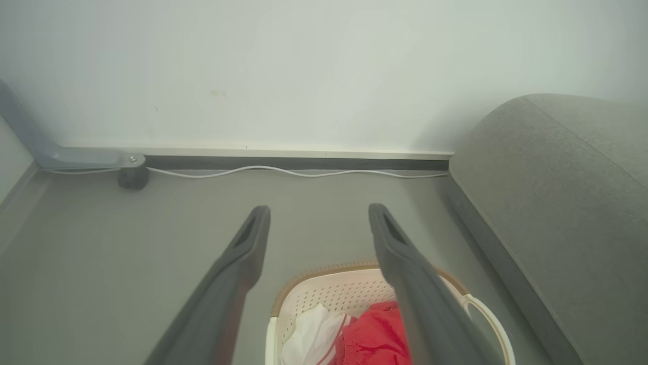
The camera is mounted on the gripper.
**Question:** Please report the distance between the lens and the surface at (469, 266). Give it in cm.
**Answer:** 59 centimetres

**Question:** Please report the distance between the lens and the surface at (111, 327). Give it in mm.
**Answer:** 384 millimetres

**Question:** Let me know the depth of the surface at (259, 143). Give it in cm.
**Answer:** 63 centimetres

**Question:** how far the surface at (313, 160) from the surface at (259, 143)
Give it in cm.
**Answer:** 15 centimetres

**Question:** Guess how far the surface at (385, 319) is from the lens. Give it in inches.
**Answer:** 16 inches

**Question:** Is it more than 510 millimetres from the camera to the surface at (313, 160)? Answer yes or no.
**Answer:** yes

